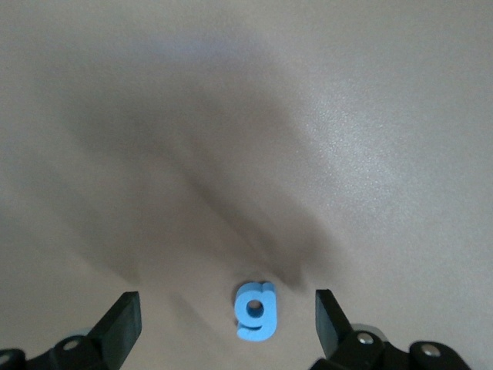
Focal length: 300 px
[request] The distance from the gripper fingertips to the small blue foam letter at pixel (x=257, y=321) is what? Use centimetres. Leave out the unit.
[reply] 2.4
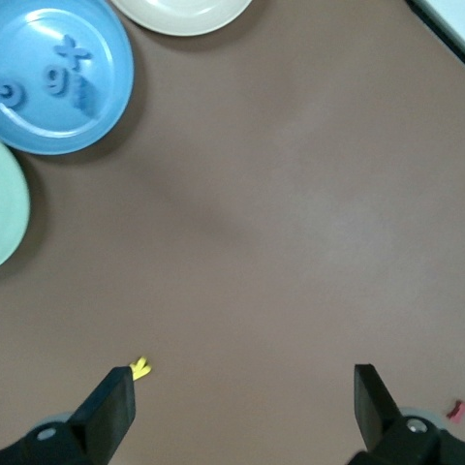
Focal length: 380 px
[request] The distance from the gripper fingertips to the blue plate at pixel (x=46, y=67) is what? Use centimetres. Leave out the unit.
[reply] 44.9
